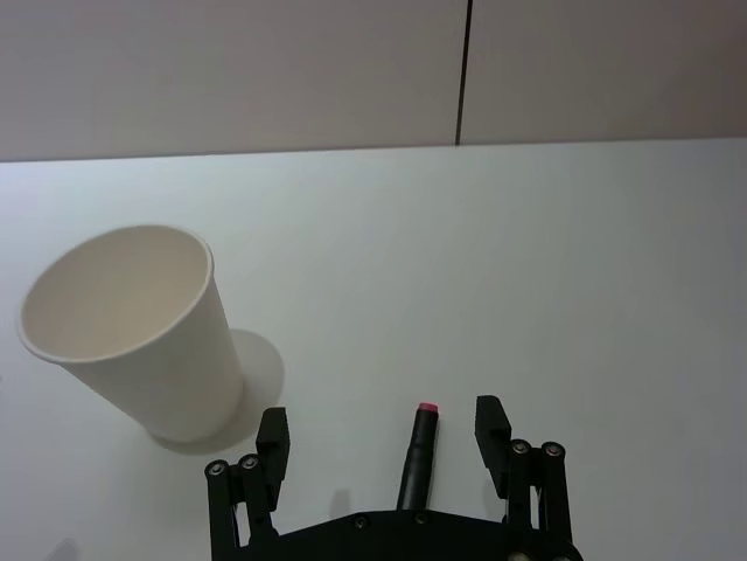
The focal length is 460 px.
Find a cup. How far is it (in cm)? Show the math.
Position in the image: (125, 310)
Edge pixels: (60, 258), (242, 380)
Size in pixels = √((242 − 60)² + (380 − 258)²) = 219 px
Actual size ≈ 12.3 cm
Distance = focal length × actual size ÷ size in pixels = 460 × 12.3 ÷ 219 = 25.8 cm
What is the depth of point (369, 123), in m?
0.476
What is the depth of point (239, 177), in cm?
47.3
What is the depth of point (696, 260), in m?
0.372
